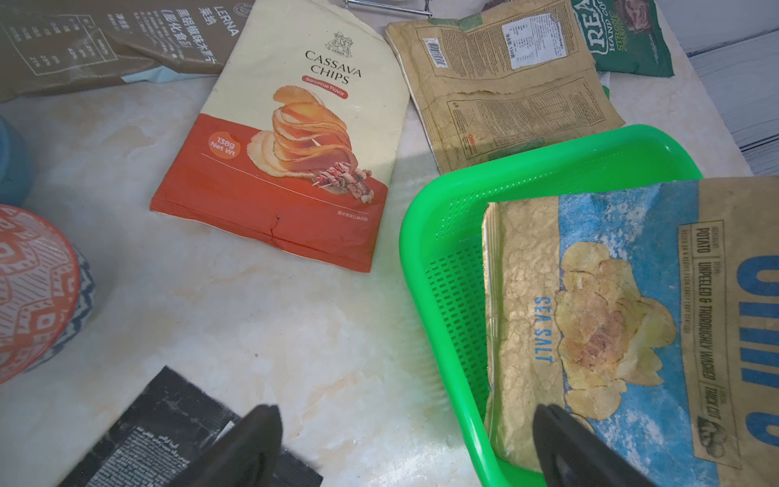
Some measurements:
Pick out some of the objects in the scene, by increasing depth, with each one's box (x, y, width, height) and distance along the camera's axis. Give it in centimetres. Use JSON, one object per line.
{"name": "blue bowl", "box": [24, 247, 71, 125], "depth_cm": 18.4}
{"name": "black packet", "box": [59, 366, 264, 121], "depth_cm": 21.3}
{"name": "cassava chips bag", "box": [483, 177, 296, 310], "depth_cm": 21.7}
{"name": "cassava chips bag", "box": [151, 0, 258, 272], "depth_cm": 27.3}
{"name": "green plastic basket", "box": [400, 125, 302, 362], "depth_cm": 29.3}
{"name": "brown plastic package", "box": [386, 0, 238, 174], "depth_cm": 37.3}
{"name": "dark green chip bag", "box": [572, 0, 102, 77], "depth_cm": 45.7}

